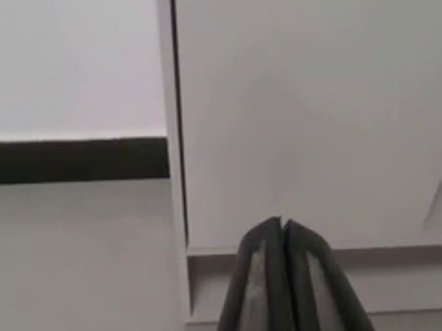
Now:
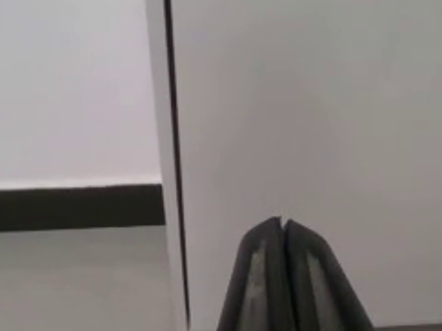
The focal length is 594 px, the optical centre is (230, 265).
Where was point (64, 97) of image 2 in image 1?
[77, 52]
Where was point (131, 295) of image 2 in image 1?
[137, 238]
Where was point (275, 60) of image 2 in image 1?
out of view
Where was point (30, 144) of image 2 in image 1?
[44, 98]
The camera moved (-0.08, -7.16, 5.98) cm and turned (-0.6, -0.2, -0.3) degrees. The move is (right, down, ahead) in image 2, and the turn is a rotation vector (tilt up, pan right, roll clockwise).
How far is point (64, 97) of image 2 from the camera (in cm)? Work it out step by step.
In image 1: (77, 52)
Lens distortion: small
Without the rotation = (77, 52) rotated by (0.6, 0.2, 0.3) degrees = (80, 44)
Shift in y = 44 - 97 = -53 px
Pixels from centre = 44 - 265 = -221 px
Depth = (focal length * move down - pixels from centre * move ahead) / shift = (594 * (-7.16) - (-221) * 5.98) / (-53) = (-4253.04 - (-1321.58)) / (-53) = -2931.46 / (-53) = 55.3 cm
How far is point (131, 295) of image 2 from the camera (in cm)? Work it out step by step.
In image 1: (137, 238)
Lens distortion: small
Without the rotation = (137, 238) rotated by (0.6, 0.2, 0.3) degrees = (139, 231)
Shift in y = 231 - 295 = -64 px
Pixels from centre = 231 - 265 = -34 px
Depth = (focal length * move down - pixels from centre * move ahead) / shift = (594 * (-7.16) - (-34) * 5.98) / (-64) = (-4253.04 - (-203.32)) / (-64) = -4049.72 / (-64) = 63.3 cm
